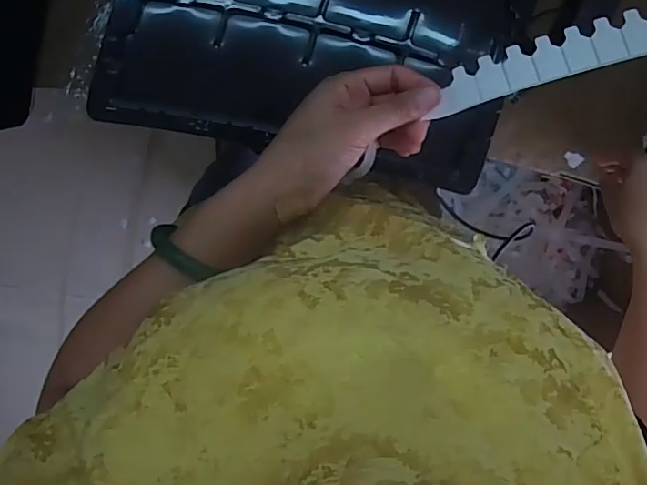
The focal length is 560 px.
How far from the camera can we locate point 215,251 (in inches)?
14.47

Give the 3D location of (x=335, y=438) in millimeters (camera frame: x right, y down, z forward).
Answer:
(4, 83, 230)

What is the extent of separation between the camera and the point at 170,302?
0.276 metres

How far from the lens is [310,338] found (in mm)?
262

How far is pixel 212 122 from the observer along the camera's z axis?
18.57 inches

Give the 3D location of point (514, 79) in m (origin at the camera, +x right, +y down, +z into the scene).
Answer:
(0.116, -0.109, 0.338)

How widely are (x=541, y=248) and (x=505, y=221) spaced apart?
0.105 meters

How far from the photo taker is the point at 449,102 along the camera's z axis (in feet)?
1.192

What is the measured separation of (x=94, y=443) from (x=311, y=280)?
13.4 cm

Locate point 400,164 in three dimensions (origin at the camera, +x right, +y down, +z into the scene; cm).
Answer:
(6.8, -7.1, 50.6)

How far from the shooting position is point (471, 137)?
506 millimetres

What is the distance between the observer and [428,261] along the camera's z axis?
13.09 inches

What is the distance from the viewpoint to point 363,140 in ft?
1.187

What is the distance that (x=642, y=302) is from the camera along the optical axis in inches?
16.83

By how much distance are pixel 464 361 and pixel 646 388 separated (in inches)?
10.61
